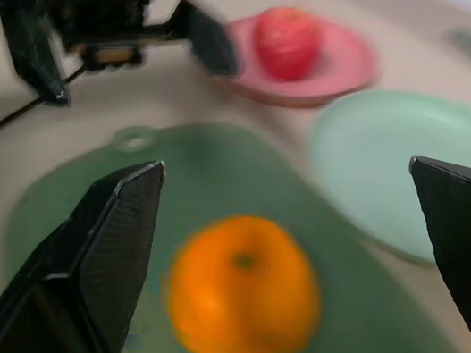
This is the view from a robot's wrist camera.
What would you say the width of the apple is?
Answer:
7.7 cm
How much distance separates the camera from the apple?
Answer:
36.3 cm
Quick one: depth of the orange?
Answer:
16.0 cm
dist the orange to the apple?
Answer:
27.0 cm
